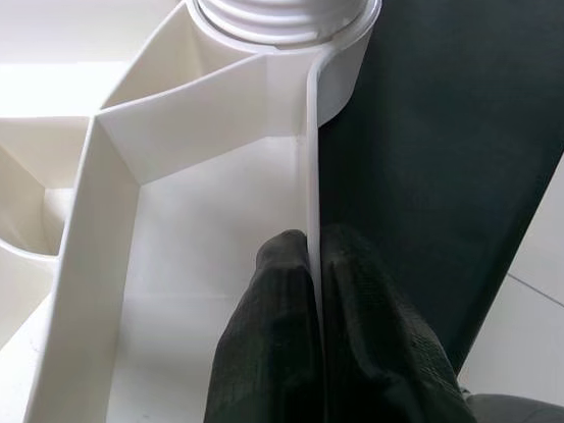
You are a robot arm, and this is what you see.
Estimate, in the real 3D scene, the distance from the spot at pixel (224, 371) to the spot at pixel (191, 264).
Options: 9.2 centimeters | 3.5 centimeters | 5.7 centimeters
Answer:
9.2 centimeters
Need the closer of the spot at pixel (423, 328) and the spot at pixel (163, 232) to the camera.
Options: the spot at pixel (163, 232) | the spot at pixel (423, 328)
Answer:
the spot at pixel (423, 328)
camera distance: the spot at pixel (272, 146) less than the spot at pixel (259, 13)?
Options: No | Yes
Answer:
No
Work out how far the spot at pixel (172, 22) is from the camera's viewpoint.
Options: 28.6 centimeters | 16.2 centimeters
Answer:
16.2 centimeters
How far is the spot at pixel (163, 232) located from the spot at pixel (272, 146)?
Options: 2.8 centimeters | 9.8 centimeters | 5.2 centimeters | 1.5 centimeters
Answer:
5.2 centimeters
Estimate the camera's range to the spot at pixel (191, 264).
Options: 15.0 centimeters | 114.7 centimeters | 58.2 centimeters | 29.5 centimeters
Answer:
15.0 centimeters
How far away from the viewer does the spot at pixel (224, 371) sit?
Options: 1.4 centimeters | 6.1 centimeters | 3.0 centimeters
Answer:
6.1 centimeters
